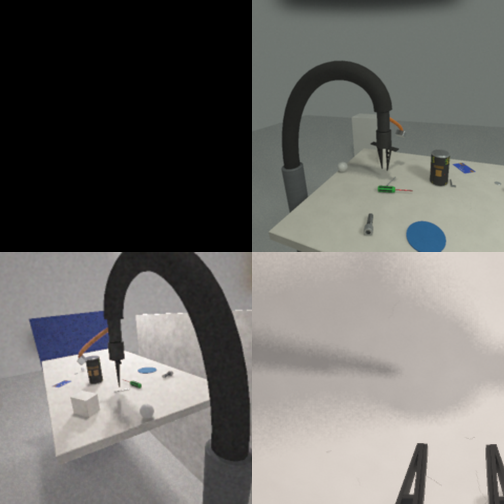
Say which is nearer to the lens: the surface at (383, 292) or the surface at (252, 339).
The surface at (383, 292).
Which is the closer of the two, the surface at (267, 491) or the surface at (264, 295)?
The surface at (264, 295).
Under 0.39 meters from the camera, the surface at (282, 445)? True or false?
True.
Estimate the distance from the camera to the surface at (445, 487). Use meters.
0.218 meters.
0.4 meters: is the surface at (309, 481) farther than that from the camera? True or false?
False.
